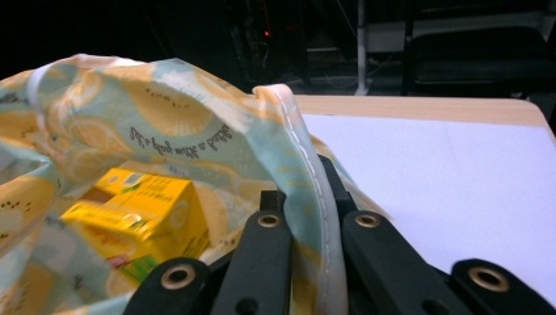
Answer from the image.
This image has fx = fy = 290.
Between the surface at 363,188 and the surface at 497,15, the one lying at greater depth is the surface at 497,15.
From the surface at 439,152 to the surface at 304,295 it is 271 mm.
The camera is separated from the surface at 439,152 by 287 mm.
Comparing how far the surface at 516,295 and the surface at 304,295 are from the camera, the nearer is the surface at 516,295.
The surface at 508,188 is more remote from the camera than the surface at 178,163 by 84 mm.
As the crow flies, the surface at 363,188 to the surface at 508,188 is 118 mm.
